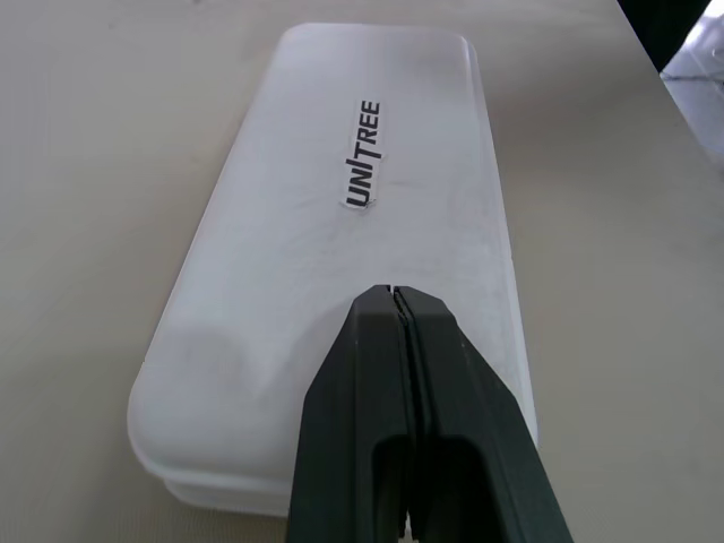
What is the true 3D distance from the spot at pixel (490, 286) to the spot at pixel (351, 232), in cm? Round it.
About 4 cm, straight-line.
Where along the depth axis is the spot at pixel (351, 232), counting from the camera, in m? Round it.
Roughly 0.12 m.
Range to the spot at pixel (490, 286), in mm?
I'd say 108 mm.
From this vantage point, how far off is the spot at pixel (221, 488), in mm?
Somewhere near 84 mm.
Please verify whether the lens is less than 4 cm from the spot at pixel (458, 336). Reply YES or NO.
NO.
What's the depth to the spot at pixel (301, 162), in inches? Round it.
I'd say 5 in.
